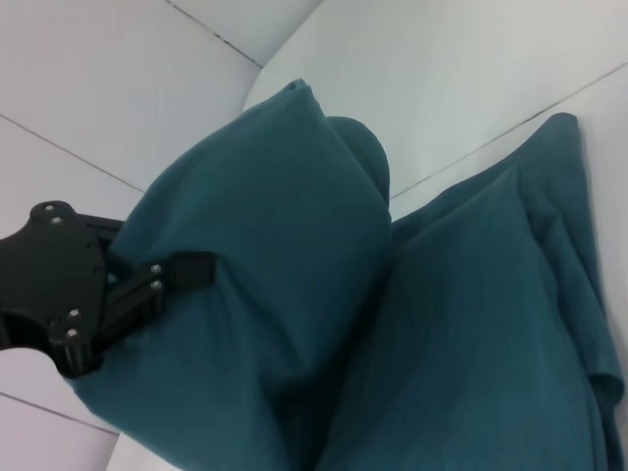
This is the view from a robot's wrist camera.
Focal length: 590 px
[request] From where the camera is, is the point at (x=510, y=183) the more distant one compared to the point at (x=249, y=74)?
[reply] No.
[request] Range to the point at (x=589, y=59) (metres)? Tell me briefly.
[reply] I'd say 0.402 m.
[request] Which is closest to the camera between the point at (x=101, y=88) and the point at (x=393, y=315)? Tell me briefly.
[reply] The point at (x=393, y=315) is closer.
